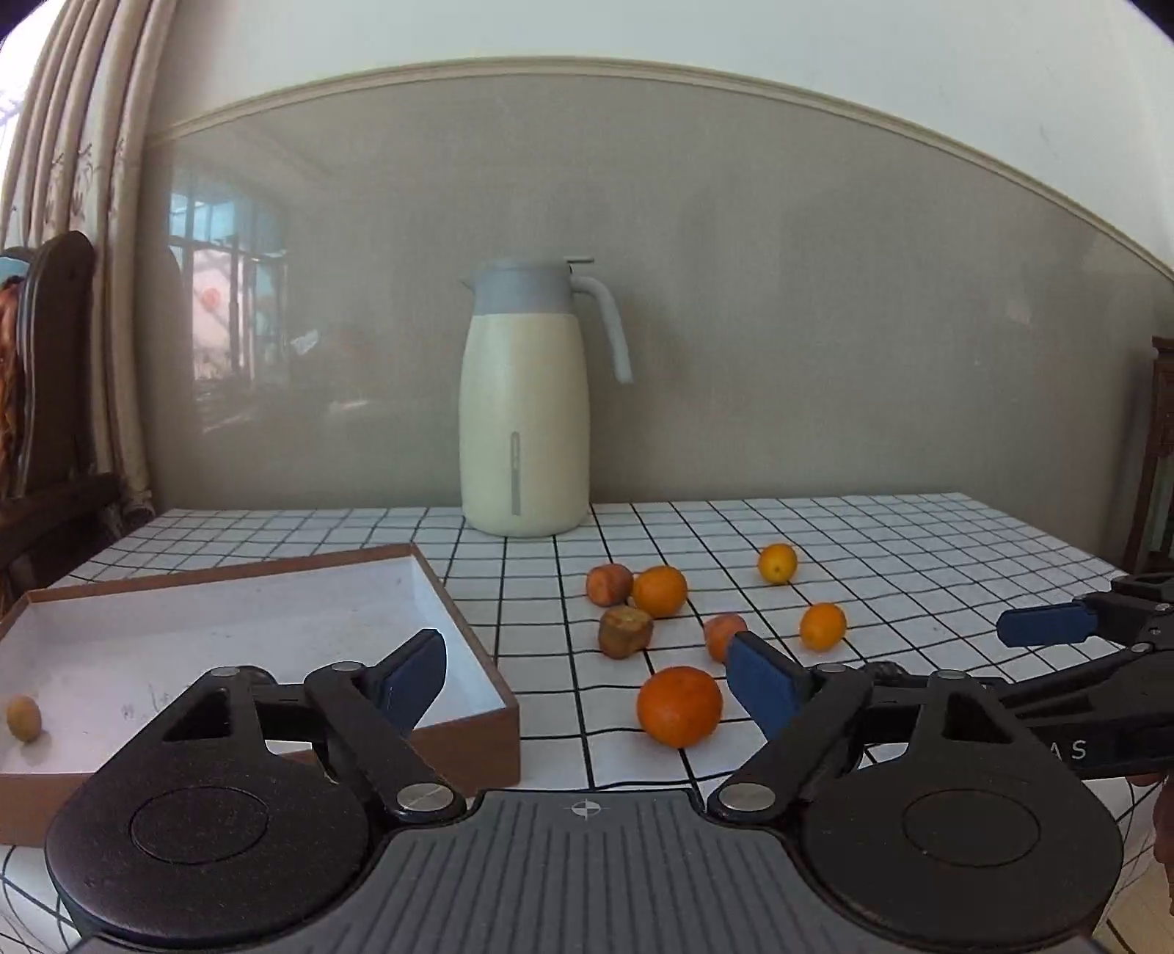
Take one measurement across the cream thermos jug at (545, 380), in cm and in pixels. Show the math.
Physical span ≈ 26.3 cm
Edges: (545, 260), (545, 534)
Span in pixels = 534 − 260 = 274 px
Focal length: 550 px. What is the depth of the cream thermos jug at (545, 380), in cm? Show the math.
Depth = focal length × physical span / span in pixels = 550 × 26.3 / 274 = 52.8 cm
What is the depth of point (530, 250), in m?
0.588
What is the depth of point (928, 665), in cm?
30.2
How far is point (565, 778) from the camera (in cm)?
23.1
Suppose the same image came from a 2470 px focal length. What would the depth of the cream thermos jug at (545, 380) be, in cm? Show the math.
Depth = focal length × physical span / span in pixels = 2470 × 26.3 / 274 = 237.1 cm
